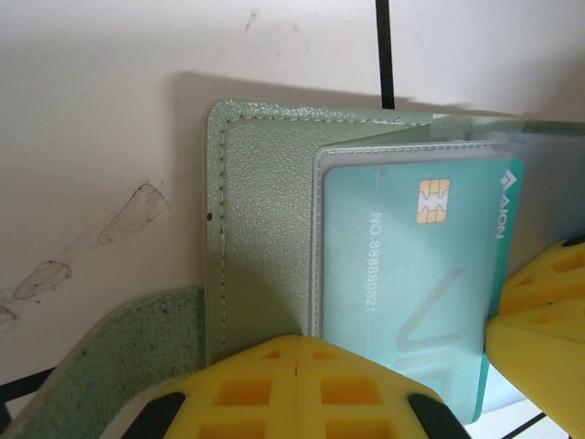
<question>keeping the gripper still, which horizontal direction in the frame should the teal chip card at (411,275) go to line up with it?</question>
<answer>Left</answer>
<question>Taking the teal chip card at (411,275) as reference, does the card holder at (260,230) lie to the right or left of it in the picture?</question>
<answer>Left</answer>
